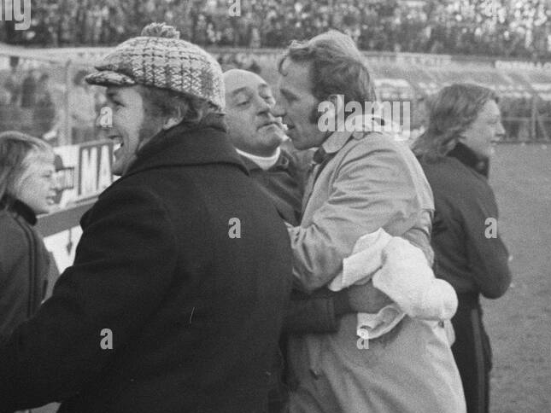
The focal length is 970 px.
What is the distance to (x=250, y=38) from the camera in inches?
935

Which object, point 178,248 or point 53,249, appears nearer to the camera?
point 178,248

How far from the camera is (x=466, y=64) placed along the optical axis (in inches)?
1103

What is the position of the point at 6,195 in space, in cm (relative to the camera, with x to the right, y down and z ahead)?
(-94, -4, 349)

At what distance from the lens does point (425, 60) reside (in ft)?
88.4

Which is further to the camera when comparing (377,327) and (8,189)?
(8,189)

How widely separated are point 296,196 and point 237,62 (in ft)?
57.5

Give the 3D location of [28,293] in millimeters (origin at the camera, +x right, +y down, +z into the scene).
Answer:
(-830, 293, 3377)

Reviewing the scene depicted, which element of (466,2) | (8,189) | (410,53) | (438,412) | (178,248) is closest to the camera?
(178,248)

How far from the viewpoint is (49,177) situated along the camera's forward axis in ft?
11.8

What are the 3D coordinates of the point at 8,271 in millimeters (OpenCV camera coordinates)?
(-882, 214, 3315)

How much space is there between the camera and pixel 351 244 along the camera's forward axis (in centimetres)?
262

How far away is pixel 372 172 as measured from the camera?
2.73m

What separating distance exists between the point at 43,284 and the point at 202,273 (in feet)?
5.13

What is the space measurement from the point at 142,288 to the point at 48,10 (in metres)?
16.9

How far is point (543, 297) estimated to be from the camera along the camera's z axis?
26.6ft

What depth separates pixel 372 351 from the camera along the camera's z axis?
8.57ft

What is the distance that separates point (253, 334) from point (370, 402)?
0.52 meters

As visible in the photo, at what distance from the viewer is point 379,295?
2.59 metres

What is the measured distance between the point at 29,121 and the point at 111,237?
5798 mm

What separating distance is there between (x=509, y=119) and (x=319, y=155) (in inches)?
953

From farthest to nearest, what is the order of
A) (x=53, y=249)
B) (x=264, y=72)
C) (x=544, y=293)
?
(x=264, y=72)
(x=544, y=293)
(x=53, y=249)

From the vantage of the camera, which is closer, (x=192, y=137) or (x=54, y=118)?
(x=192, y=137)
